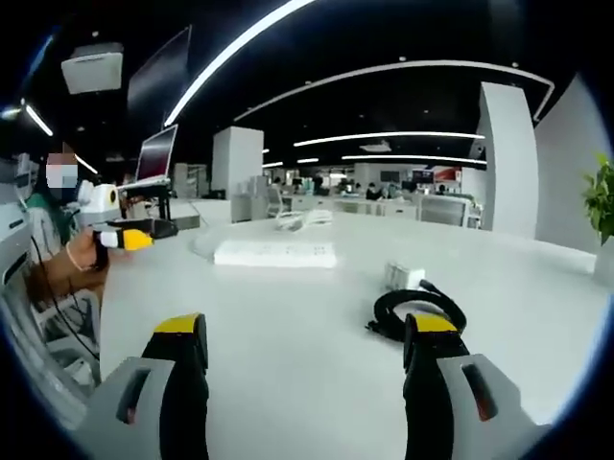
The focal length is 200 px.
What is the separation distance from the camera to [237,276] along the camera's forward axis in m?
0.292

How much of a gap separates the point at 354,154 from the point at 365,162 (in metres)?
0.376

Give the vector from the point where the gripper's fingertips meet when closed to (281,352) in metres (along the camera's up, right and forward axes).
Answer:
(-0.048, -0.031, 0.019)

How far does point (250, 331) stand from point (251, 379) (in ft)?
0.197

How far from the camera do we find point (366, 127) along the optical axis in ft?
14.415

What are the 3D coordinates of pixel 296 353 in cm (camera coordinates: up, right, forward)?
(-10.3, -0.7, 14.7)

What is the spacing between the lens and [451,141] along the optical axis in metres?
3.919

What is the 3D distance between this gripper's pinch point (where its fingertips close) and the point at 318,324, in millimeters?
72

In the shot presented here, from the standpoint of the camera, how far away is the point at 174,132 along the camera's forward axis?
65.6 centimetres

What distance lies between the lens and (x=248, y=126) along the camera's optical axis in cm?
469.3

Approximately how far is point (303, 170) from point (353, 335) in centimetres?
575.0

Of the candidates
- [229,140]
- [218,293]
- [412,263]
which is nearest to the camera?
[218,293]

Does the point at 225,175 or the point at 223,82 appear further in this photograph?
the point at 225,175

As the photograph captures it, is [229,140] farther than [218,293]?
Yes

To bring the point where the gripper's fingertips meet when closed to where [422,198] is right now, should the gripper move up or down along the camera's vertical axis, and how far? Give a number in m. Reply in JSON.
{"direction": "up", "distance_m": 0.290}

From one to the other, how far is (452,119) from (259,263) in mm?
4520

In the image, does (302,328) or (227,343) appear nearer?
(227,343)

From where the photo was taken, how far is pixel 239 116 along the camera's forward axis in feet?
13.315

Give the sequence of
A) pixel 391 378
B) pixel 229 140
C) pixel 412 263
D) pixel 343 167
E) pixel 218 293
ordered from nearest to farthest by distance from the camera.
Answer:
1. pixel 391 378
2. pixel 218 293
3. pixel 412 263
4. pixel 229 140
5. pixel 343 167

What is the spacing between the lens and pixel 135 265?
0.926 ft

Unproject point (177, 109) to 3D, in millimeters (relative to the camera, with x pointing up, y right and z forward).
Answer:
(2391, -2542, 2939)

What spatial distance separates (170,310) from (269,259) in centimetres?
17.5

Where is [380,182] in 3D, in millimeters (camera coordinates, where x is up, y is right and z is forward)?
(1316, 2114, 5348)

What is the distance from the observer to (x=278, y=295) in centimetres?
24.4

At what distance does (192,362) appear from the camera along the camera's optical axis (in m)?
0.061

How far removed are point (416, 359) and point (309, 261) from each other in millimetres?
257

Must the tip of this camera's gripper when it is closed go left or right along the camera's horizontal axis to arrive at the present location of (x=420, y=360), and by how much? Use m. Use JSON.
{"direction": "right", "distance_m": 0.037}
